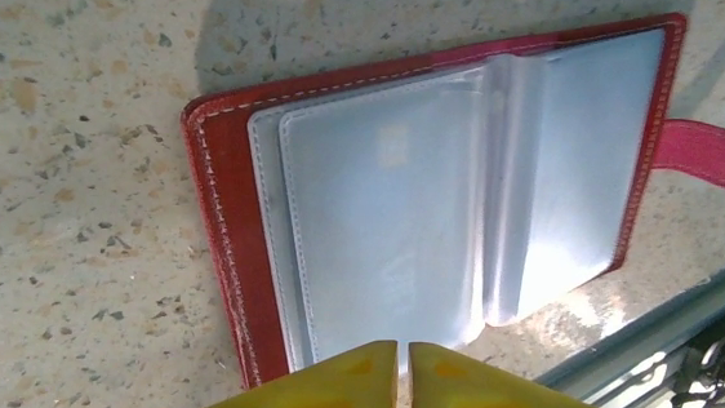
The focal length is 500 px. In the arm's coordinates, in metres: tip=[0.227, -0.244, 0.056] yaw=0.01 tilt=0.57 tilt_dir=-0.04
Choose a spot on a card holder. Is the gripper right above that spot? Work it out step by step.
Card holder: at (222, 249)
Going straight down, the gripper lands at: (317, 261)
Error right in the picture ≈ -0.021 m
Error up in the picture ≈ 0.009 m
Picture right, in the arm's axes = (cos(yaw), sin(yaw)) = (cos(0.01), sin(0.01)) = (1.000, 0.010)
Picture up, in the arm's axes = (-sin(yaw), cos(yaw)) = (-0.010, 1.000)
Move = error right · picture right + error up · picture up = -0.021 · (1.000, 0.010) + 0.009 · (-0.010, 1.000) = (-0.021, 0.009) m
New position = tip + move = (0.227, -0.244) + (-0.021, 0.009) = (0.206, -0.235) m
Length of the move = √((-0.021)² + 0.009²) = 0.023 m
Lined up (within 0.02 m)? 0.023 ≥ 0.02, so no
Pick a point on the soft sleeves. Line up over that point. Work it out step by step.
Soft sleeves: at (383, 236)
Going straight down, the gripper lands at: (317, 261)
Error right in the picture ≈ 0.018 m
Error up in the picture ≈ 0.001 m
Picture right, in the arm's axes = (cos(yaw), sin(yaw)) = (cos(0.01), sin(0.01)) = (1.000, 0.010)
Picture up, in the arm's axes = (-sin(yaw), cos(yaw)) = (-0.010, 1.000)
Move = error right · picture right + error up · picture up = 0.018 · (1.000, 0.010) + 0.001 · (-0.010, 1.000) = (0.018, 0.001) m
New position = tip + move = (0.227, -0.244) + (0.018, 0.001) = (0.245, -0.243) m
Length of the move = √(0.018² + 0.001²) = 0.018 m
Lined up before the move (within 0.02 m)? 0.018 < 0.02, so yes
